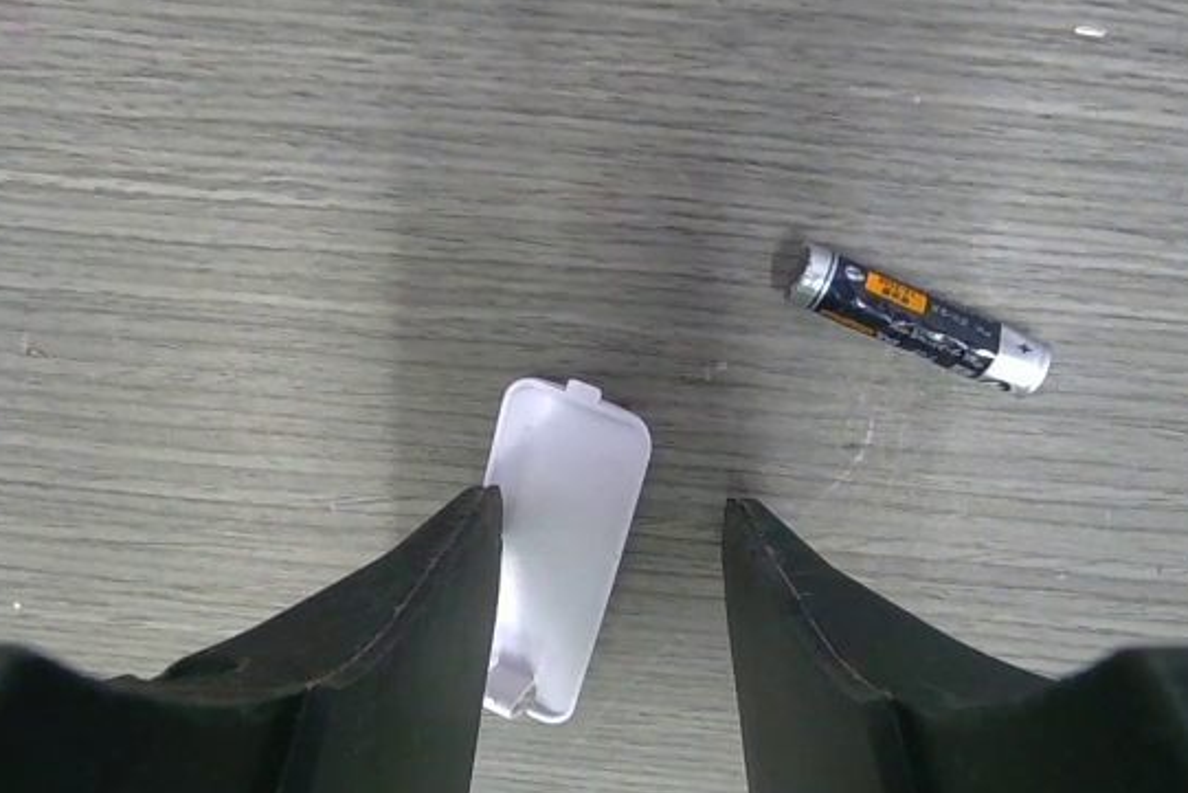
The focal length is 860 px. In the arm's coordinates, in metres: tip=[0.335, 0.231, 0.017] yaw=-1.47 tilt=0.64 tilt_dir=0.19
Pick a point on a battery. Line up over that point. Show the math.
Battery: at (976, 345)
Where the gripper would land: (608, 513)
Gap right in the image ≈ 0.056 m
Gap up in the image ≈ 0.031 m
Image right, in the arm's axes = (cos(yaw), sin(yaw)) = (cos(-1.47), sin(-1.47)) = (0.101, -0.995)
Image up, in the arm's axes = (-sin(yaw), cos(yaw)) = (0.995, 0.101)
Move = gap right × image right + gap up × image up = 0.056 × (0.101, -0.995) + 0.031 × (0.995, 0.101) = (0.037, -0.053) m
Goal = tip + move = (0.335, 0.231) + (0.037, -0.053) = (0.372, 0.178) m
Length of the move = √(0.037² + (-0.053)²) = 0.065 m
Lined up before moving (within 0.02 m)? 0.065 ≥ 0.02, so no
